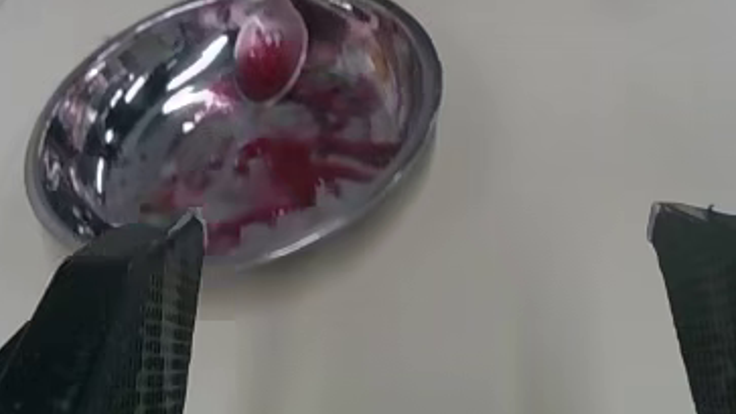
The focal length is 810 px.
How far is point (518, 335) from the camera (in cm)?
21.2
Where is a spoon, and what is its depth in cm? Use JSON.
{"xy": [272, 41], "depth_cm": 29.8}
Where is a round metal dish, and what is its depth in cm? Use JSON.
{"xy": [146, 136], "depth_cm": 28.8}
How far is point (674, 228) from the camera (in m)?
0.099
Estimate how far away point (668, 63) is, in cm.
27.6
